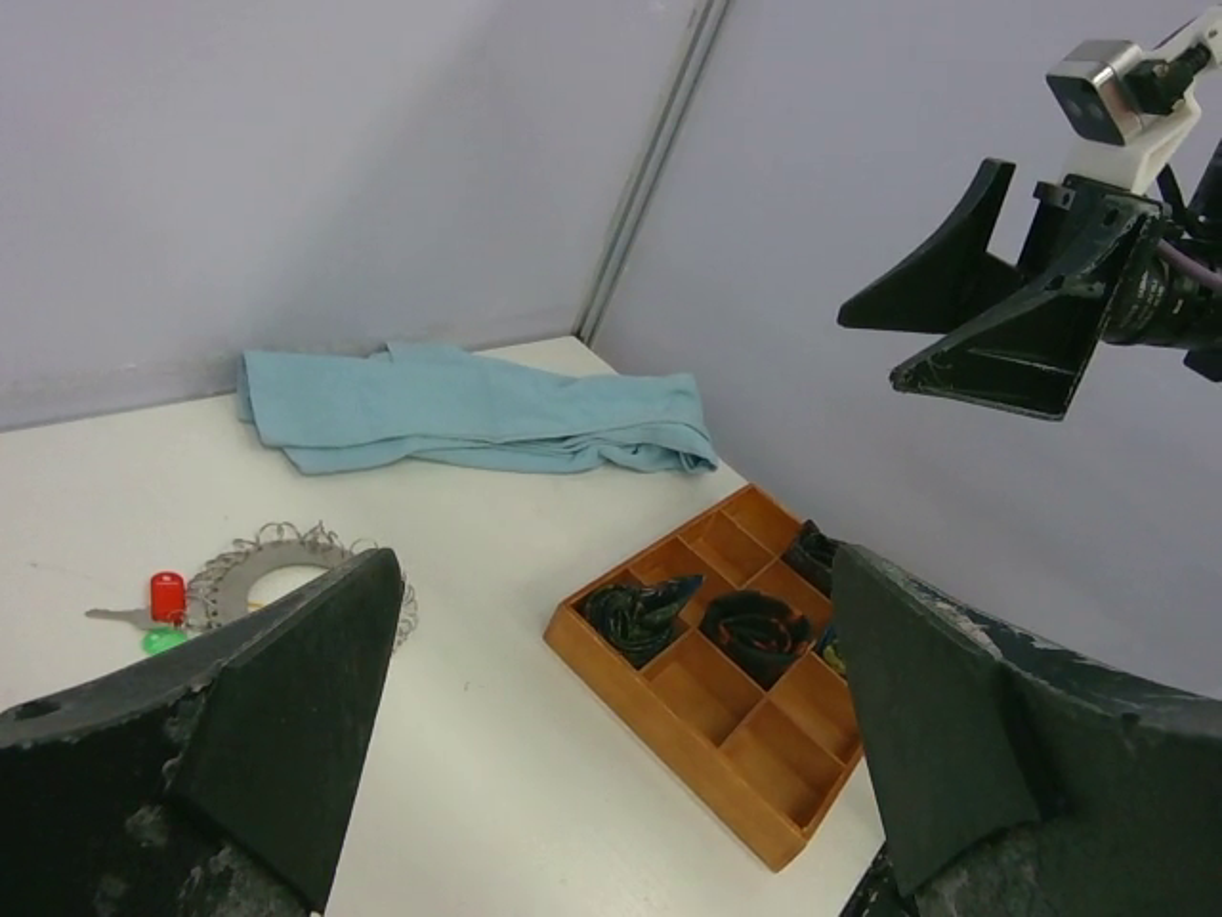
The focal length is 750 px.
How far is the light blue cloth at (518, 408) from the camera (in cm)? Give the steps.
Real span ≈ 52.4 cm
Edges: (239, 408), (701, 408)
Span in the image = 701 − 239 = 462 px
Depth = focal length × real span / span in the image = 750 × 52.4 / 462 = 85.1 cm
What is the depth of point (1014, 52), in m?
0.725
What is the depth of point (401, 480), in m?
0.732
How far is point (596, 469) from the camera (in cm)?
87.0
